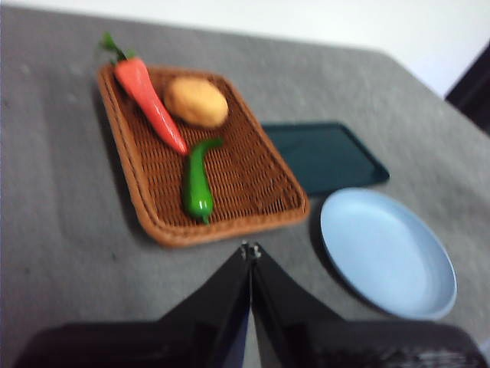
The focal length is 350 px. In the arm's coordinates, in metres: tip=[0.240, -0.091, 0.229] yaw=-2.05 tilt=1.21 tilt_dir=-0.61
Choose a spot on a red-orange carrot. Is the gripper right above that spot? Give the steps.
Red-orange carrot: pixel (149, 103)
Going straight down, the gripper lands: below the picture
Error right in the picture ≈ -0.085 m
Error up in the picture ≈ 0.311 m
Picture right, in the arm's axes = (cos(yaw), sin(yaw)) = (cos(-2.05), sin(-2.05)) = (-0.461, -0.887)
Picture up, in the arm's axes = (-sin(yaw), cos(yaw)) = (0.887, -0.461)
Move = error right * picture right + error up * picture up = -0.085 * (-0.461, -0.887) + 0.311 * (0.887, -0.461) = (0.315, -0.068) m
Target = tip + move = (0.240, -0.091) + (0.315, -0.068) = (0.555, -0.159) m
Length of the move = sqrt(0.315^2 + (-0.068)^2) = 0.322 m
Lined up (within 0.02 m)? 0.322 >= 0.02, so no
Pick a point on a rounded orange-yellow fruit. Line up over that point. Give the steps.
Rounded orange-yellow fruit: pixel (197, 102)
Going straight down, the gripper lands: below the picture
Error right in the picture ≈ -0.028 m
Error up in the picture ≈ 0.337 m
Picture right, in the arm's axes = (cos(yaw), sin(yaw)) = (cos(-2.05), sin(-2.05)) = (-0.461, -0.887)
Picture up, in the arm's axes = (-sin(yaw), cos(yaw)) = (0.887, -0.461)
Move = error right * picture right + error up * picture up = -0.028 * (-0.461, -0.887) + 0.337 * (0.887, -0.461) = (0.312, -0.131) m
Target = tip + move = (0.240, -0.091) + (0.312, -0.131) = (0.552, -0.222) m
Length of the move = sqrt(0.312^2 + (-0.131)^2) = 0.338 m
Already lined up (within 0.02 m)? 0.338 >= 0.02, so no
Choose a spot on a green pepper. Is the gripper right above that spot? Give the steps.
Green pepper: pixel (197, 182)
Going straight down, the gripper lands: below the picture
Error right in the picture ≈ -0.009 m
Error up in the picture ≈ 0.215 m
Picture right, in the arm's axes = (cos(yaw), sin(yaw)) = (cos(-2.05), sin(-2.05)) = (-0.461, -0.887)
Picture up, in the arm's axes = (-sin(yaw), cos(yaw)) = (0.887, -0.461)
Move = error right * picture right + error up * picture up = -0.009 * (-0.461, -0.887) + 0.215 * (0.887, -0.461) = (0.195, -0.091) m
Target = tip + move = (0.240, -0.091) + (0.195, -0.091) = (0.435, -0.182) m
Length of the move = sqrt(0.195^2 + (-0.091)^2) = 0.215 m
Lined up (within 0.02 m)? 0.215 >= 0.02, so no
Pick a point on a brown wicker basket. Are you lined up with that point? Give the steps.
Brown wicker basket: pixel (138, 185)
Going straight down, the gripper lands: below the picture
Error right in the picture ≈ -0.066 m
Error up in the picture ≈ 0.170 m
Picture right, in the arm's axes = (cos(yaw), sin(yaw)) = (cos(-2.05), sin(-2.05)) = (-0.461, -0.887)
Picture up, in the arm's axes = (-sin(yaw), cos(yaw)) = (0.887, -0.461)
Move = error right * picture right + error up * picture up = -0.066 * (-0.461, -0.887) + 0.170 * (0.887, -0.461) = (0.181, -0.020) m
Target = tip + move = (0.240, -0.091) + (0.181, -0.020) = (0.421, -0.111) m
Length of the move = sqrt(0.181^2 + (-0.020)^2) = 0.182 m
Lined up (within 0.02 m)? 0.182 >= 0.02, so no
